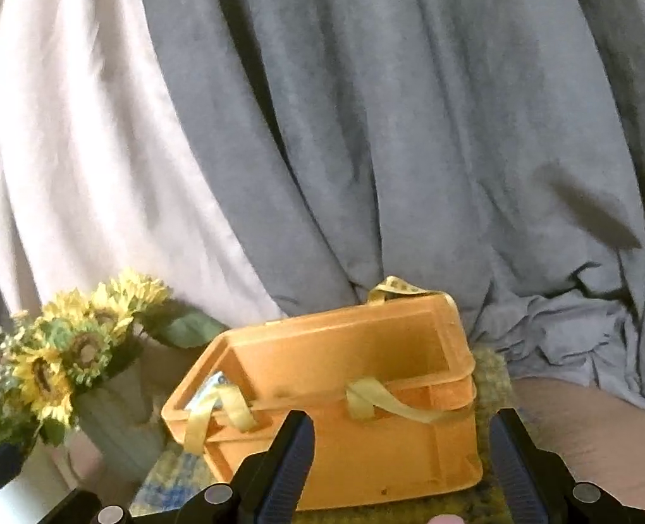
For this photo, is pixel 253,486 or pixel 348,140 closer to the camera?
Pixel 253,486.
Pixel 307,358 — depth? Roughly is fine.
Approximately 48 cm.
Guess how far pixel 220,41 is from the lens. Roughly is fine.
Approximately 39 cm.
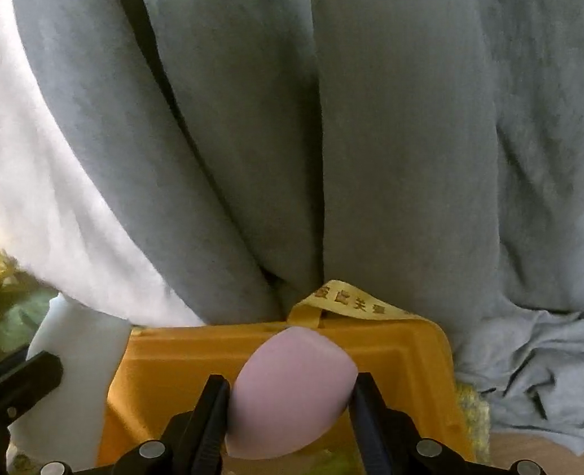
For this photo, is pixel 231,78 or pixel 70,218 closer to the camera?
Pixel 231,78.
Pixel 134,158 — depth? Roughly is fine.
Approximately 20 cm.
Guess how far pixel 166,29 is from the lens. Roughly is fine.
Approximately 17 cm.
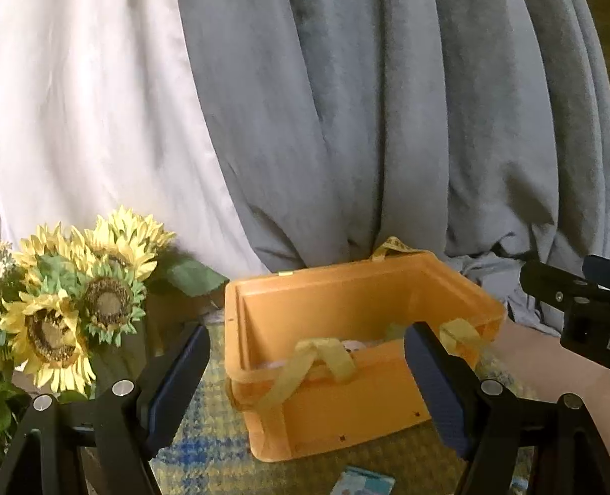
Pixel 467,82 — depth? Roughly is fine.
Approximately 38 cm.
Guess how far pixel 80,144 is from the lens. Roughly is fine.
Approximately 32 cm.
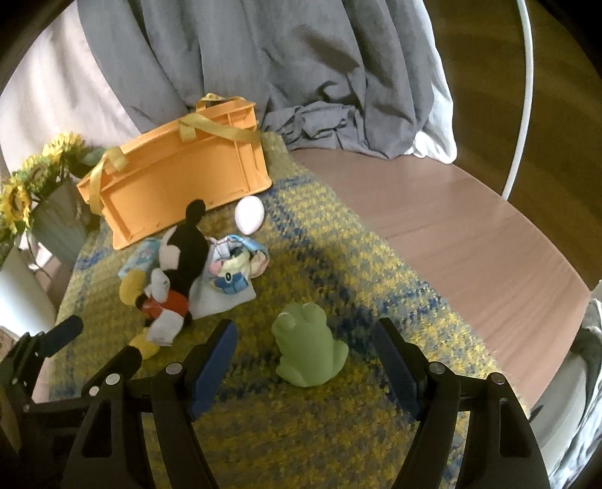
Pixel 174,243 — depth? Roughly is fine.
Approximately 20 cm.
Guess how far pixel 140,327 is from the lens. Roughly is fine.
Approximately 20 cm.
